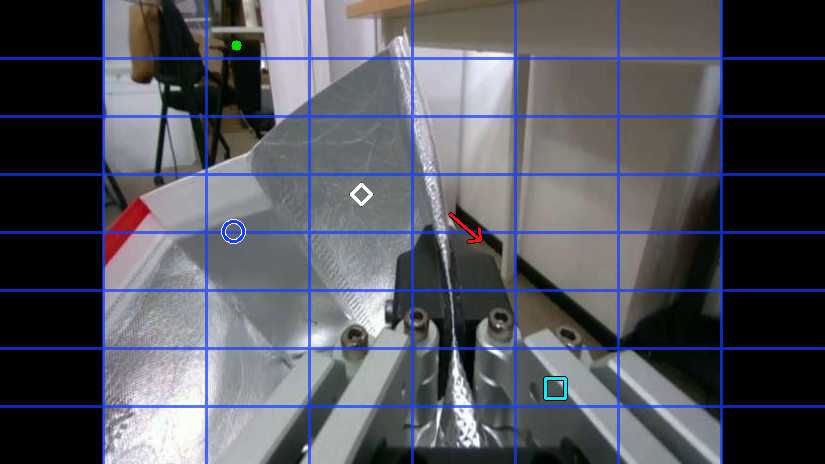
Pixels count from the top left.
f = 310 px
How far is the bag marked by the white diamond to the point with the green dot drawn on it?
1979 millimetres

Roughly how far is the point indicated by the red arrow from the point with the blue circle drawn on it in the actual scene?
1360 millimetres

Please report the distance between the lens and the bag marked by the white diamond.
205 millimetres

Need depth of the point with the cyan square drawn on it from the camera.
72 millimetres

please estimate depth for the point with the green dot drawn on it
1749 millimetres

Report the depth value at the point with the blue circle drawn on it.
223 millimetres

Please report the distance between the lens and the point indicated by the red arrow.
1507 millimetres

